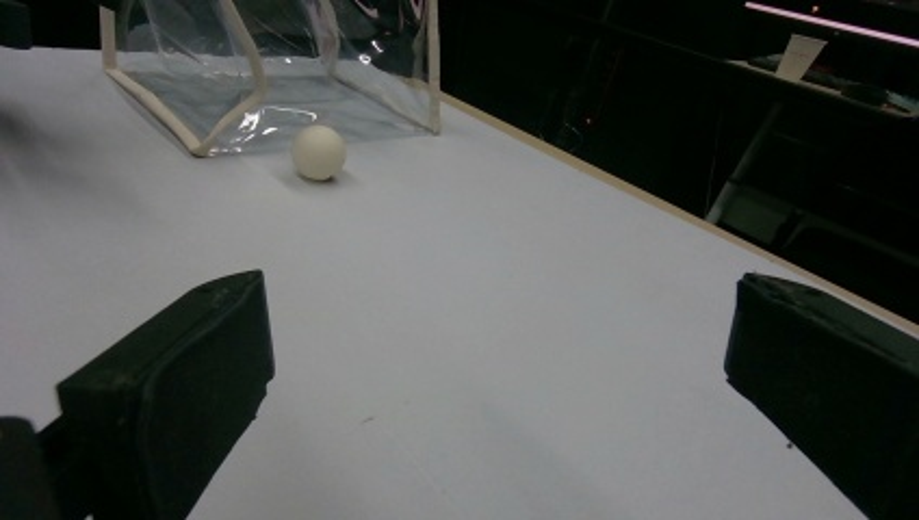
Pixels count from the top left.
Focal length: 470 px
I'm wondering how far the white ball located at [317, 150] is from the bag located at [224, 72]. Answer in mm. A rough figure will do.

~246mm

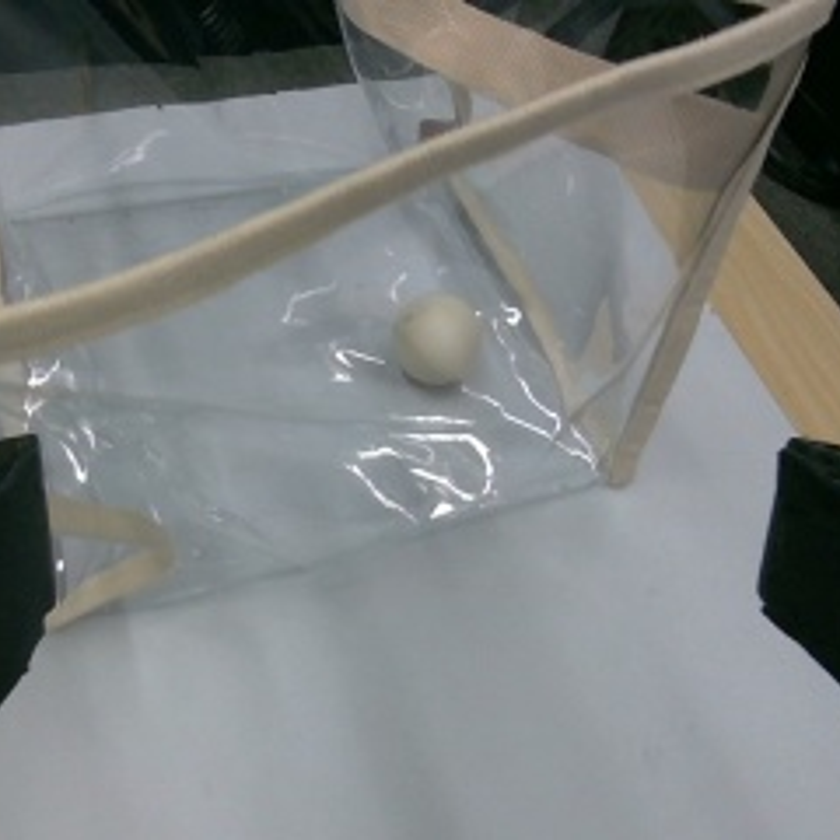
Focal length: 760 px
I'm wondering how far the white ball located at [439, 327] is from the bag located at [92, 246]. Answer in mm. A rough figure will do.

~170mm

